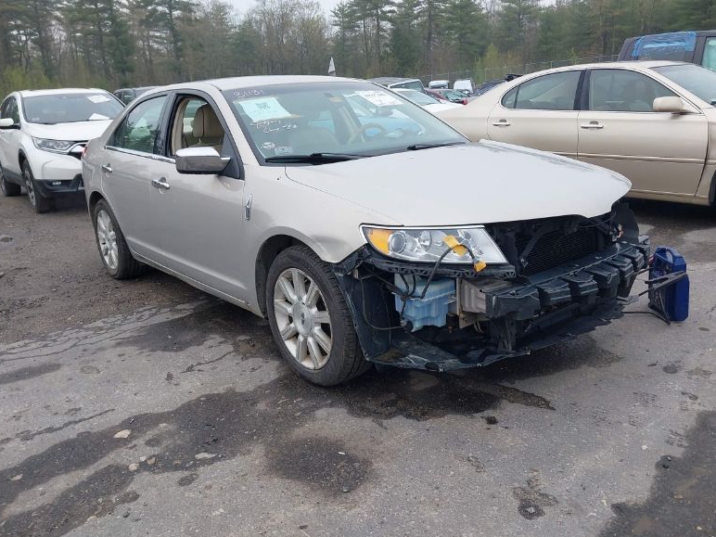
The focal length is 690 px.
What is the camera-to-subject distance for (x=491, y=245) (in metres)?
3.21

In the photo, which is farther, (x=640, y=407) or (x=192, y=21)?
(x=192, y=21)

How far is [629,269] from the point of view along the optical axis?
11.9 feet

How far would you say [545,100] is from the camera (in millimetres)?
7588

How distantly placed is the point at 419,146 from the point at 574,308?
151 cm

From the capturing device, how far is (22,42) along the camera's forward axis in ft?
184

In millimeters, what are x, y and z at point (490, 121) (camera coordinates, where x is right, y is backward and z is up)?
(1528, -7997, 1704)

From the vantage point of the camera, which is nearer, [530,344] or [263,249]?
[530,344]

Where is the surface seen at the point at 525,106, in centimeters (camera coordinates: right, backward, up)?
(188, -776, 182)

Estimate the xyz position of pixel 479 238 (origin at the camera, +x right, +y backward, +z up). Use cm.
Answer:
(56, -321, 14)

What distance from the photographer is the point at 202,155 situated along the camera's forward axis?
4.04 m

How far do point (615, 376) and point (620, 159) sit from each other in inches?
148

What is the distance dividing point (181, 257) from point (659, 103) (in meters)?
4.49

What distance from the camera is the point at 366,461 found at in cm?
308

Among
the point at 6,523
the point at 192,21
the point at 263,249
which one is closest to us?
the point at 6,523

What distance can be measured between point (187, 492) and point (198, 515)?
0.19 meters

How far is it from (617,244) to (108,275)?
180 inches

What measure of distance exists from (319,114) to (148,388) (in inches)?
78.6

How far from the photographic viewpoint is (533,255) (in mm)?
3473

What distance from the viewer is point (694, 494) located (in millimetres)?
2696

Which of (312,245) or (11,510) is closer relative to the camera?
(11,510)

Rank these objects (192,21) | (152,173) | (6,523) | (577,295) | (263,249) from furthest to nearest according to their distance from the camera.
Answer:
(192,21)
(152,173)
(263,249)
(577,295)
(6,523)

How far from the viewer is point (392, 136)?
449 centimetres
